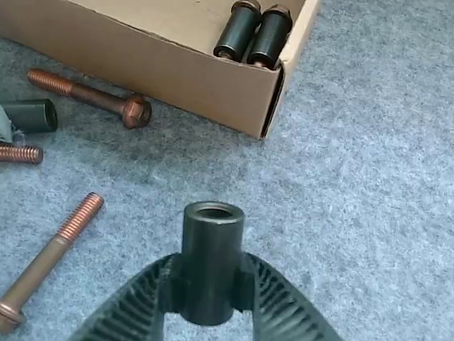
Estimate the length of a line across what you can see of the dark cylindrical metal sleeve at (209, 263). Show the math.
True size ≈ 1.8 cm
Edge pixels: (181, 261), (239, 266)
Size in the image = √((239 - 181)² + (266 - 261)²) = 58 px
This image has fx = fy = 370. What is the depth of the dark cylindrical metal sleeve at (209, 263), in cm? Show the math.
Depth = focal length × true size / size in the image = 370 × 1.8 / 58 = 11.5 cm
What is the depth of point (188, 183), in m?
0.214
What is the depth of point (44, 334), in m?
0.179
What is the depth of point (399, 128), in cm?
23.8
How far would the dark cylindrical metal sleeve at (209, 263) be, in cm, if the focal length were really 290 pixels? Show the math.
Depth = focal length × true size / size in the image = 290 × 1.8 / 58 = 9.0 cm
